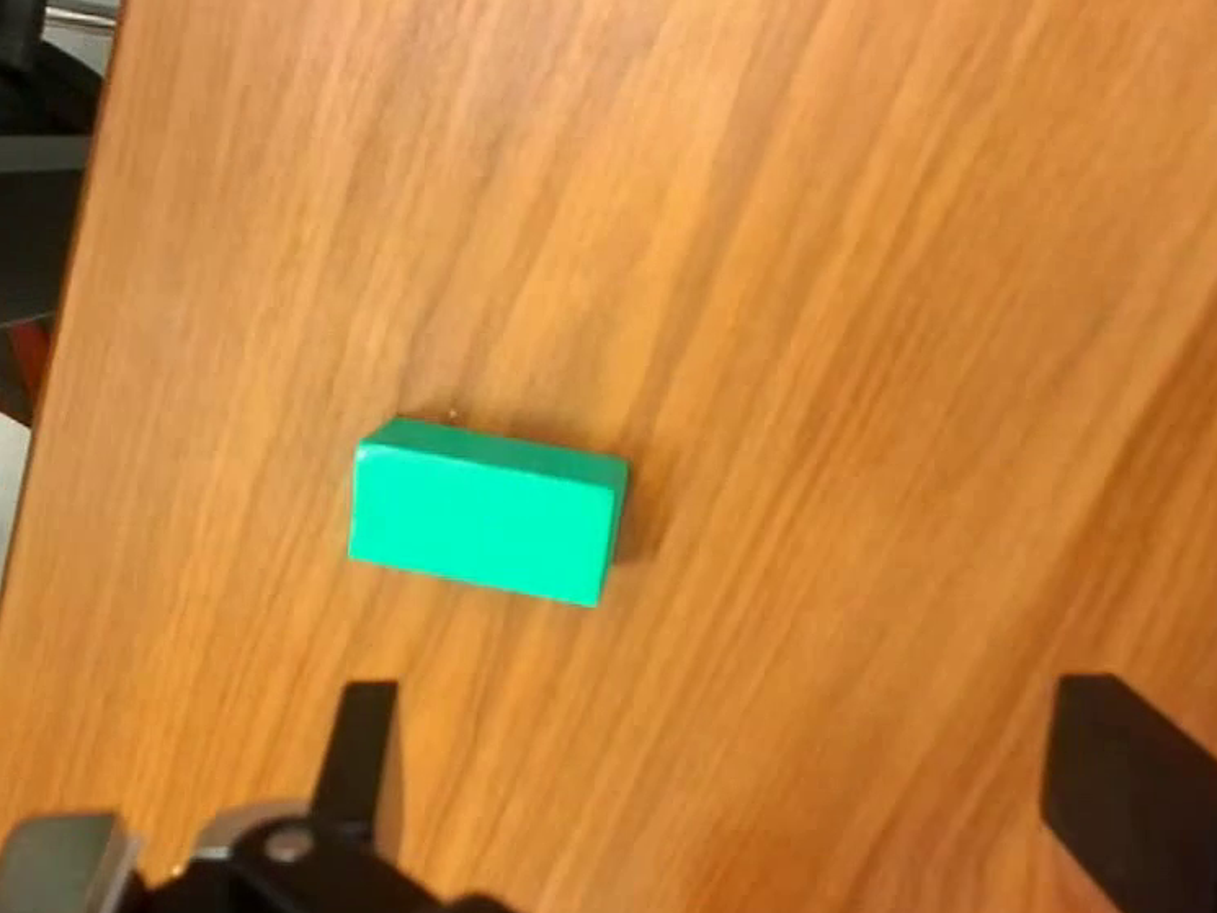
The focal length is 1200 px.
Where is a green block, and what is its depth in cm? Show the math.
Position in the image: (489, 510)
Edges: (355, 484), (615, 534)
Size in the image = √((615 − 355)² + (534 − 484)²) = 265 px
Physical size ≈ 6.1 cm
Depth = focal length × physical size / size in the image = 1200 × 6.1 / 265 = 27.6 cm
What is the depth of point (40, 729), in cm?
35.3
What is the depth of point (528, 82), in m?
0.261
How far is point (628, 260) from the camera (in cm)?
27.1
